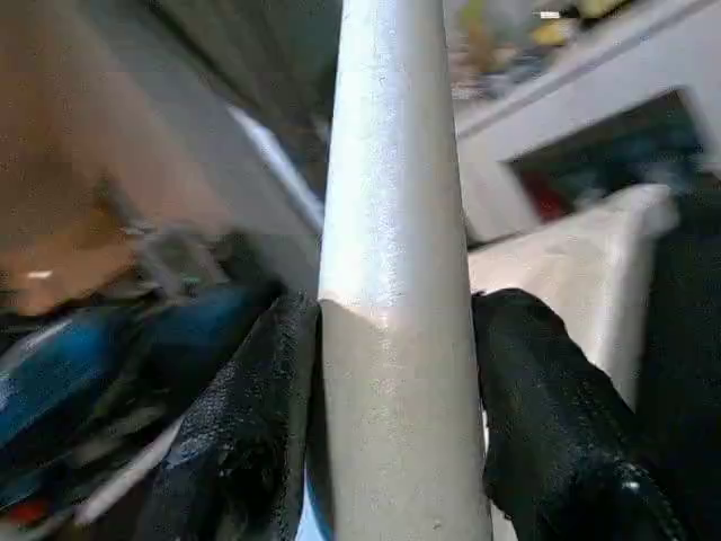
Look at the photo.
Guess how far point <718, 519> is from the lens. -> 8.3 in
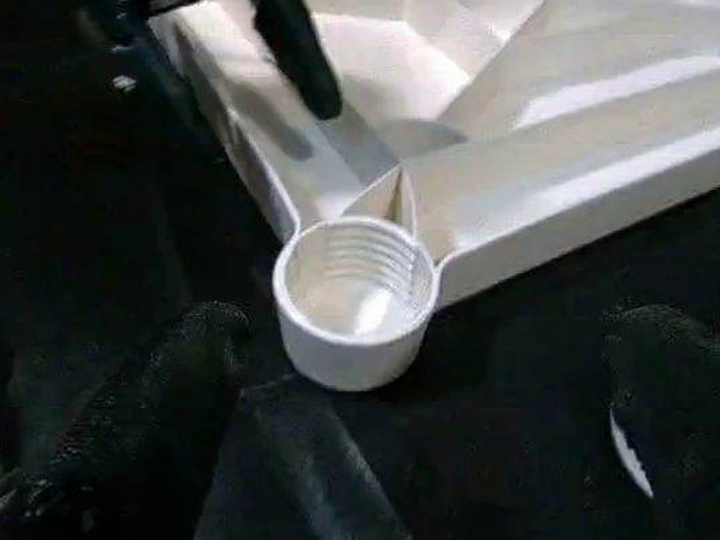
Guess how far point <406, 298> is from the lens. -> 7.7 in
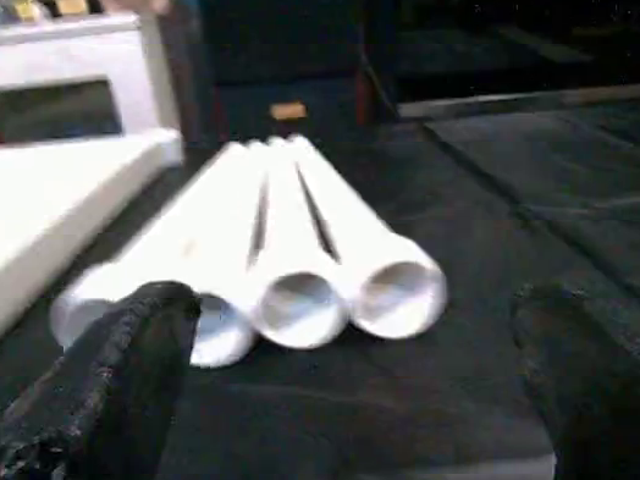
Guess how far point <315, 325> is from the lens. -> 10.3 in
